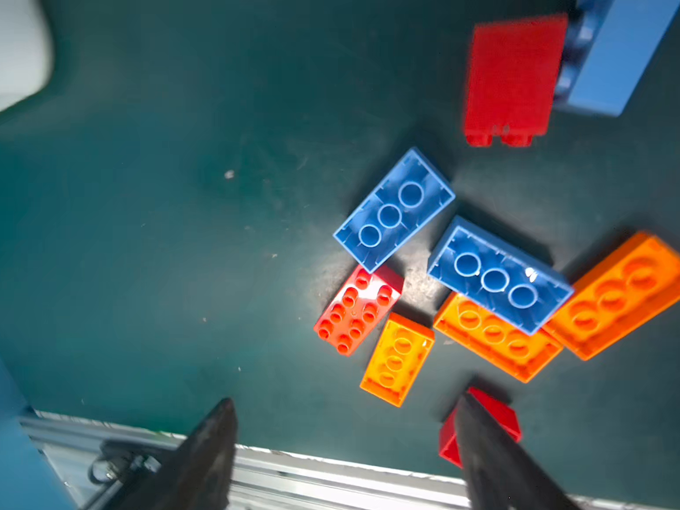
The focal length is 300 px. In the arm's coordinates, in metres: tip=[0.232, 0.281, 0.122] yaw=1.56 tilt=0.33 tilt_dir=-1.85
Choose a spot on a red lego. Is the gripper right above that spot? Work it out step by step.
Red lego: at (359, 306)
Where the gripper would land: (386, 285)
Error right in the image ≈ -0.016 m
Error up in the image ≈ -0.017 m
Image right, in the arm's axes = (cos(yaw), sin(yaw)) = (cos(1.56), sin(1.56)) = (0.011, 1.000)
Image up, in the arm's axes = (-sin(yaw), cos(yaw)) = (-1.000, 0.011)
Move = error right * image right + error up * image up = -0.016 * (0.011, 1.000) + (-0.017) * (-1.000, 0.011) = (0.017, -0.016) m
Target = tip + move = (0.232, 0.281) + (0.017, -0.016) = (0.249, 0.265) m
Distance to move = sqrt(0.017^2 + (-0.016)^2) = 0.023 m
Lined up (within 0.02 m)? 0.023 >= 0.02, so no
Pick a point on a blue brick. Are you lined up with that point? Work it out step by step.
Blue brick: at (413, 193)
Where the gripper would land: (386, 285)
Error right in the image ≈ 0.010 m
Error up in the image ≈ 0.051 m
Image right, in the arm's axes = (cos(yaw), sin(yaw)) = (cos(1.56), sin(1.56)) = (0.011, 1.000)
Image up, in the arm's axes = (-sin(yaw), cos(yaw)) = (-1.000, 0.011)
Move = error right * image right + error up * image up = 0.010 * (0.011, 1.000) + 0.051 * (-1.000, 0.011) = (-0.051, 0.011) m
Target = tip + move = (0.232, 0.281) + (-0.051, 0.011) = (0.181, 0.292) m
Distance to move = sqrt((-0.051)^2 + 0.011^2) = 0.052 m
Lined up (within 0.02 m)? 0.052 >= 0.02, so no
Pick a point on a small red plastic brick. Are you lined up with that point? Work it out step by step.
Small red plastic brick: at (515, 53)
Where the gripper would land: (386, 285)
Error right in the image ≈ 0.046 m
Error up in the image ≈ 0.108 m
Image right, in the arm's axes = (cos(yaw), sin(yaw)) = (cos(1.56), sin(1.56)) = (0.011, 1.000)
Image up, in the arm's axes = (-sin(yaw), cos(yaw)) = (-1.000, 0.011)
Move = error right * image right + error up * image up = 0.046 * (0.011, 1.000) + 0.108 * (-1.000, 0.011) = (-0.107, 0.047) m
Target = tip + move = (0.232, 0.281) + (-0.107, 0.047) = (0.125, 0.328) m
Distance to move = sqrt((-0.107)^2 + 0.047^2) = 0.117 m
Lined up (within 0.02 m)? 0.117 >= 0.02, so no
